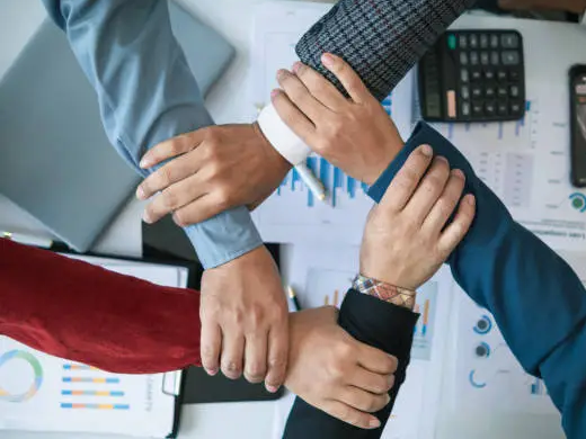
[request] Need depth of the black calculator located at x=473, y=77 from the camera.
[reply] about 947 mm
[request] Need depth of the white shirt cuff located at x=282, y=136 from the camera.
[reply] about 863 mm
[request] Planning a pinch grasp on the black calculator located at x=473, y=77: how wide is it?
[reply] about 133 mm
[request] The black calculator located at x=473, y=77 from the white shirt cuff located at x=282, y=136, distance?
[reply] about 256 mm
